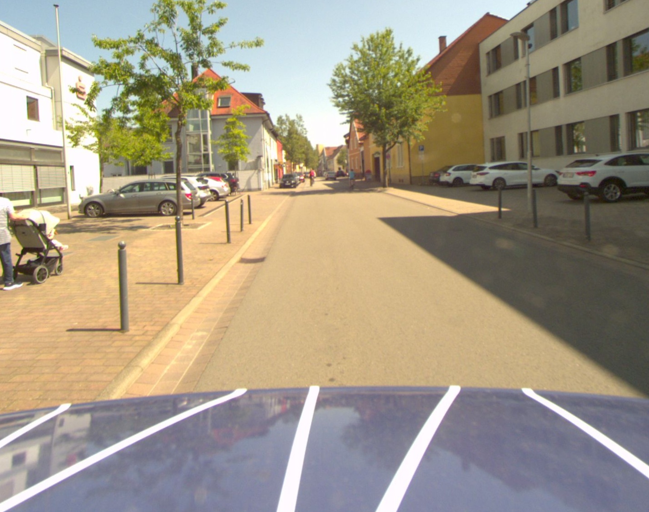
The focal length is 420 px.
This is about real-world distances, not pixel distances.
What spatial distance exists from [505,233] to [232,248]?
642cm

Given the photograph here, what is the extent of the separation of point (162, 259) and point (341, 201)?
13010mm

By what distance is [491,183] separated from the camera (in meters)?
21.3

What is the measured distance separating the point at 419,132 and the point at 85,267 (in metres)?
28.5

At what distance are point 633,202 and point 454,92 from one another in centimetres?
2039

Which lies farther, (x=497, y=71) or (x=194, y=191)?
(x=497, y=71)

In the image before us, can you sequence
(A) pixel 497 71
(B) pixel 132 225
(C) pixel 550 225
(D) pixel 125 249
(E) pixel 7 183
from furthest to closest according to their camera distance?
(A) pixel 497 71
(E) pixel 7 183
(B) pixel 132 225
(C) pixel 550 225
(D) pixel 125 249

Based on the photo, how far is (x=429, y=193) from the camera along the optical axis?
76.3 ft

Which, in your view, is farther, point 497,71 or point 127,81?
point 497,71

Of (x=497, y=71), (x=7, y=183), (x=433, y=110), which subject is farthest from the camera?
(x=433, y=110)

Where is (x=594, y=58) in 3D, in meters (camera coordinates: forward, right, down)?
(19.04, 13.07, -9.53)

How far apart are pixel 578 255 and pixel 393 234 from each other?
4082 millimetres

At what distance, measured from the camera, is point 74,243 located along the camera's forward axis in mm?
10776

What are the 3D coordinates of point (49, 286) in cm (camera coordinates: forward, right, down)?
(662, -435, 46)

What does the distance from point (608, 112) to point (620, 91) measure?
3.71ft

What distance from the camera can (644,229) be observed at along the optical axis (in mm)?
9428

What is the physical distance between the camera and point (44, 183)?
72.6 feet

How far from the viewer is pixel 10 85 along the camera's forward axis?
64.1 ft

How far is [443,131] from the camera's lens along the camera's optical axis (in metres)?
31.9

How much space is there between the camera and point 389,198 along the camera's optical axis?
2186 cm

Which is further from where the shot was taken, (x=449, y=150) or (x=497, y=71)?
(x=449, y=150)

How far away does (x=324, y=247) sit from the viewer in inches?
368

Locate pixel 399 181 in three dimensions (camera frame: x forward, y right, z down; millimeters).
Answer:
(36756, 6685, -6691)
